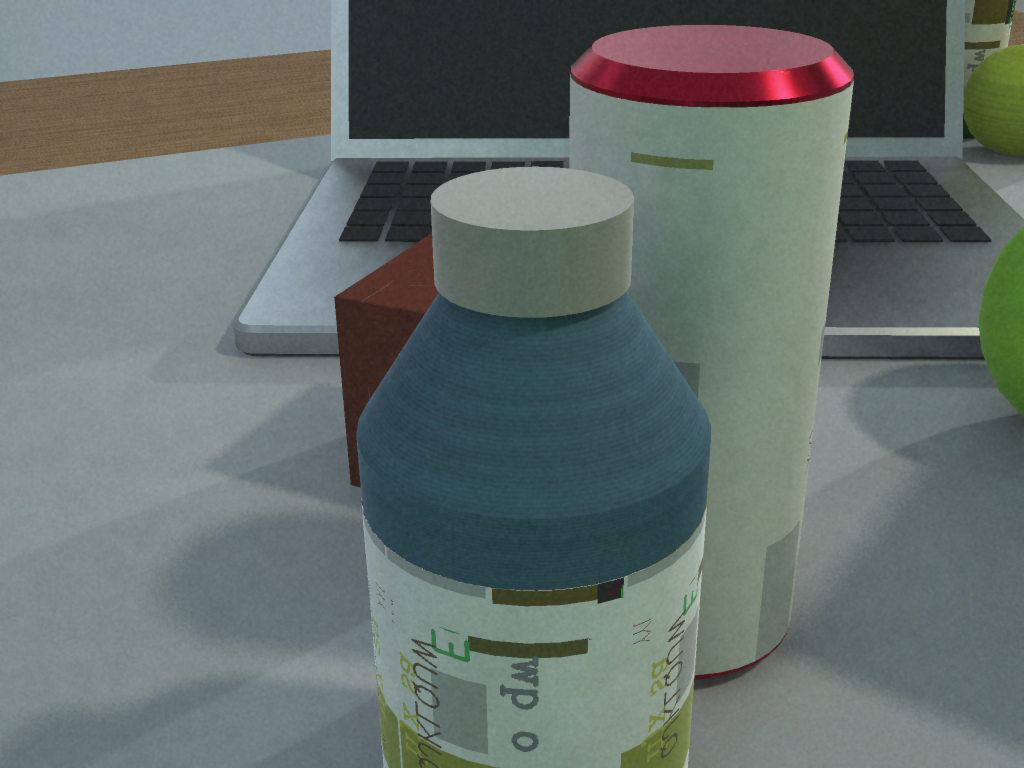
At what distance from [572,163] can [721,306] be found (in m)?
0.040

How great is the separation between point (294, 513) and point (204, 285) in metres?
0.179

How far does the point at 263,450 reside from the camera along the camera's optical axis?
358mm

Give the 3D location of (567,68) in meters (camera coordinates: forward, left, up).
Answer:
(0.587, -0.027, 0.156)

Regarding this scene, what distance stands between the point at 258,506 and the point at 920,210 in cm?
32.4

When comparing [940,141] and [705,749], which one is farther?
[940,141]

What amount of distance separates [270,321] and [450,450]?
0.842 ft

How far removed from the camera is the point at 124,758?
9.65 inches

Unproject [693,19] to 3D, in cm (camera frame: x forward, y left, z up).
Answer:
(58.3, -8.9, 18.0)

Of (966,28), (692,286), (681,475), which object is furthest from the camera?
(966,28)

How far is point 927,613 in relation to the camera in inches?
11.18

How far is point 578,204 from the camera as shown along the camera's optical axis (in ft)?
0.562

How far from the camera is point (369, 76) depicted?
59.1 cm

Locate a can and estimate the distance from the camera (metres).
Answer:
[730, 274], 0.216 metres

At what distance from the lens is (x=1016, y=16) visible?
5.112 metres

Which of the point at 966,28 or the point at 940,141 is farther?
the point at 966,28

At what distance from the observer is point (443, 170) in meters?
0.568

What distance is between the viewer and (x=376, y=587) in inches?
7.55
